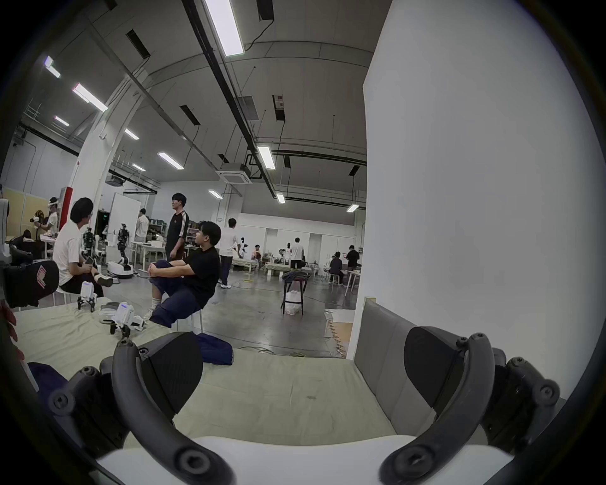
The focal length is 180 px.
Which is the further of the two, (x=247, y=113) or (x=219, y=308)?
(x=247, y=113)

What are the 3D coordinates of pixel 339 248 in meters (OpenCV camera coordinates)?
(1.742, 0.250, 8.416)

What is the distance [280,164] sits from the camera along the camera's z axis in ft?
25.994

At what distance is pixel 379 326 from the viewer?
0.678 metres

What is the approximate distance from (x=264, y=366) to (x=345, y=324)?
7.217 ft

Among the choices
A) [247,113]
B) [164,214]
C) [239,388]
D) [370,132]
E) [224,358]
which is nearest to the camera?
[239,388]

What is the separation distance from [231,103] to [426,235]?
371.9 cm

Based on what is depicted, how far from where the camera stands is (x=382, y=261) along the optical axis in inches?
39.51

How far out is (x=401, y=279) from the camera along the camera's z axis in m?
0.767

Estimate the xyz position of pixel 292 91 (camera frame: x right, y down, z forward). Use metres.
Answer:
(-0.293, -4.192, 3.802)

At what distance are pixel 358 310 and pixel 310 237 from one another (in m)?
7.252

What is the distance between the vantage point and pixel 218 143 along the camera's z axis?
6.388 m

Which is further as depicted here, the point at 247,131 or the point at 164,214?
the point at 164,214

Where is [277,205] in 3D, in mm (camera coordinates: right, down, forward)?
(-1246, -1804, 8509)

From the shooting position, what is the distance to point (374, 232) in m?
1.186

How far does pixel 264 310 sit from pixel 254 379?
2490 mm

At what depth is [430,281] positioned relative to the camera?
0.554m

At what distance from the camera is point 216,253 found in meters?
1.568

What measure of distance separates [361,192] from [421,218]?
9.597m

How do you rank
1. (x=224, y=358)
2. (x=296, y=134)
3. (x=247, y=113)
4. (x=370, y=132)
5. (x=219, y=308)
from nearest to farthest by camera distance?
1. (x=224, y=358)
2. (x=370, y=132)
3. (x=219, y=308)
4. (x=247, y=113)
5. (x=296, y=134)

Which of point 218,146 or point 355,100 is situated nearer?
point 355,100

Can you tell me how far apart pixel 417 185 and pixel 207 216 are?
9.495 m

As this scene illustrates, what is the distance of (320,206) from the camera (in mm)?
8687
